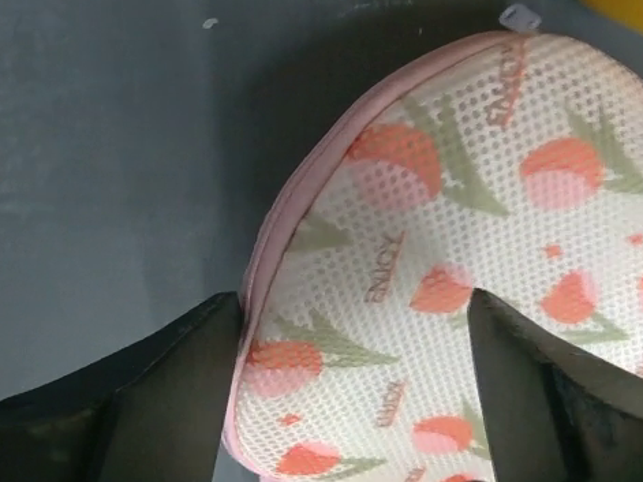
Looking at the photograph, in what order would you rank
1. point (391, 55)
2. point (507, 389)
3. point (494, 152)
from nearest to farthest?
point (507, 389) → point (494, 152) → point (391, 55)

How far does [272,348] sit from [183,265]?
5.2 cm

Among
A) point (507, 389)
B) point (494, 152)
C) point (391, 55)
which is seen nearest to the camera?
point (507, 389)

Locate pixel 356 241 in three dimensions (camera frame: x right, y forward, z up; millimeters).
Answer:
(10, 144, 0)

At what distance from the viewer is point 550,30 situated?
174 mm

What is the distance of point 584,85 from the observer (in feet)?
0.46

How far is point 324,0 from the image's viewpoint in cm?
15.3

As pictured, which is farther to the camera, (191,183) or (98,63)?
(191,183)

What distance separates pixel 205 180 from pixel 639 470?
14.5 cm

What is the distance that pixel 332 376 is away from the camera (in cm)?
16.5

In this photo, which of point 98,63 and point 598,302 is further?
point 598,302

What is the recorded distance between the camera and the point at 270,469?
0.598 ft

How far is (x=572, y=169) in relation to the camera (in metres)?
0.15

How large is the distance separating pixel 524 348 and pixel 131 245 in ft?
0.43

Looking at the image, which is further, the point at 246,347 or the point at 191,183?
the point at 191,183

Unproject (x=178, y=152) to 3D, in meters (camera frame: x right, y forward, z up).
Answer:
(-0.044, 0.166, 0.027)

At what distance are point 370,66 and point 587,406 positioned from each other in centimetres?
12.4

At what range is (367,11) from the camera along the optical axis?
158 millimetres

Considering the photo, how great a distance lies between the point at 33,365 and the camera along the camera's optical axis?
0.633ft

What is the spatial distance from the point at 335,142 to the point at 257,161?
45mm

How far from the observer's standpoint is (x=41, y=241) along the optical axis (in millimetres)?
171

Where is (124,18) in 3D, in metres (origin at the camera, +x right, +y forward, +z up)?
(-0.053, 0.145, 0.060)

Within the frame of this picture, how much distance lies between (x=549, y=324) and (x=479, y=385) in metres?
0.07
